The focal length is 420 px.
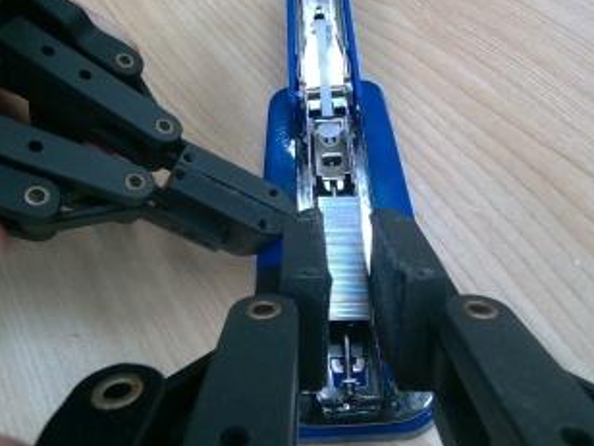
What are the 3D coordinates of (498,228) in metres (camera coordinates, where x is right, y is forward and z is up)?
(0.074, 0.150, -0.002)

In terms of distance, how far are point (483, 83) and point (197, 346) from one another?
0.160 metres

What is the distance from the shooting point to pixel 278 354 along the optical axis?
0.060m

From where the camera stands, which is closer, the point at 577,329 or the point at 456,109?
the point at 577,329

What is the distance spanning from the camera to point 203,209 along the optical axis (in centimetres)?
11.9

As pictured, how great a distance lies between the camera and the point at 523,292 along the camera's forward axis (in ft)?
0.455

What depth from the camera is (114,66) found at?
0.388ft

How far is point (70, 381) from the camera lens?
143 millimetres

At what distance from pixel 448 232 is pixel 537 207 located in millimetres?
35

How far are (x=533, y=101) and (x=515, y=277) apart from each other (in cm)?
8.2

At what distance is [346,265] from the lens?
9.6cm

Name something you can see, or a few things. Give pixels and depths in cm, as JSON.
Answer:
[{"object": "staples", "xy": [346, 255], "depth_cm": 9.7}]

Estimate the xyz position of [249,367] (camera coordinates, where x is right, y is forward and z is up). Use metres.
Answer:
(-0.006, 0.058, -0.020)

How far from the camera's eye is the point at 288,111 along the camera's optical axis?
0.171 m

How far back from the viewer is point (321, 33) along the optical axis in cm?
15.9

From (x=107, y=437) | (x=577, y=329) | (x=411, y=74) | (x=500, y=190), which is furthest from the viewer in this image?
(x=411, y=74)

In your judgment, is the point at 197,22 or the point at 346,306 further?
the point at 197,22

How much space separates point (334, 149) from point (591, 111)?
0.122m
